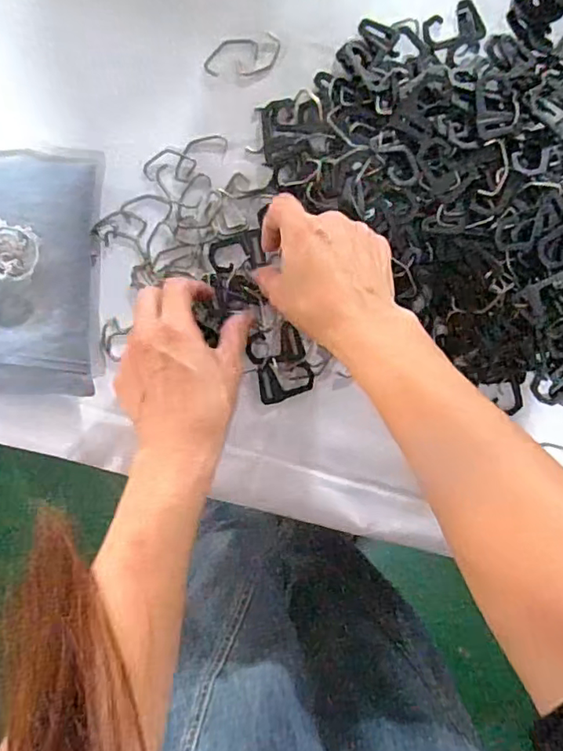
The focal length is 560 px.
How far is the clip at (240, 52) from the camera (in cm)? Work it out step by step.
Edge pixels: (203, 64), (279, 52)
True size ≈ 5.6 cm
Apparent size = √((279 − 203)² + (64 − 52)²) = 77 px
Distance = focal length × true size / apparent size = 560 × 5.6 / 77 = 40.7 cm
